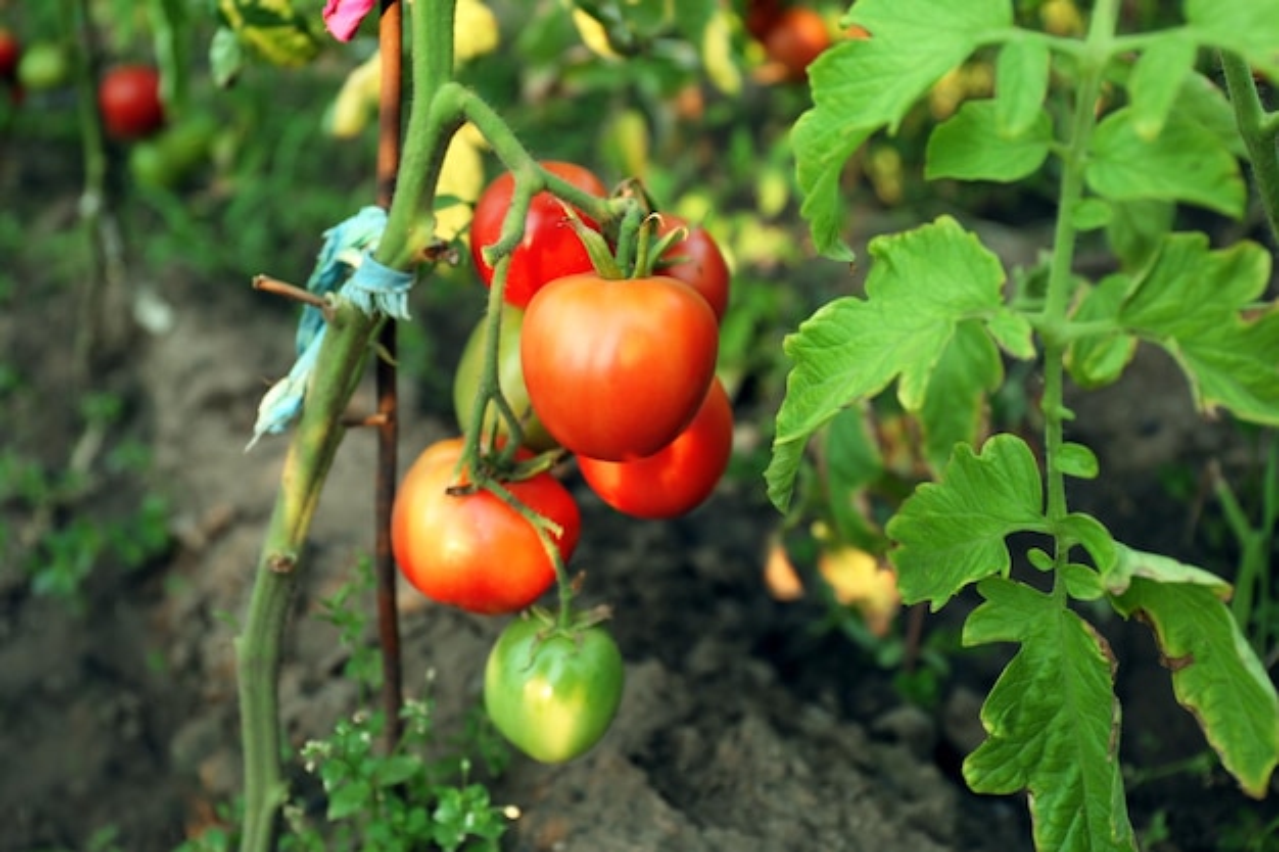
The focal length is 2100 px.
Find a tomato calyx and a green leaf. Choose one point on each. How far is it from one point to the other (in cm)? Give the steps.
Tomato calyx: pixel (566, 620), depth ≈ 82.0 cm
Green leaf: pixel (887, 334), depth ≈ 67.8 cm
Difference across the image ≈ 15.2 cm
Depth difference = 82.0 - 67.8 = 14.2 cm
Straight-line distance = sqrt(difference across the image^2 + depth difference^2) = sqrt(15.2^2 + 14.2^2) = 20.8 cm
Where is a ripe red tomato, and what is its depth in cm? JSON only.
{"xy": [618, 362], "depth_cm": 72.2}
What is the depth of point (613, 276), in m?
0.744
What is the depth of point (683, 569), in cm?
111.2
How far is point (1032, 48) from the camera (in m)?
0.631
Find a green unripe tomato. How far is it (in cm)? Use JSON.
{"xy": [552, 687], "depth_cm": 81.1}
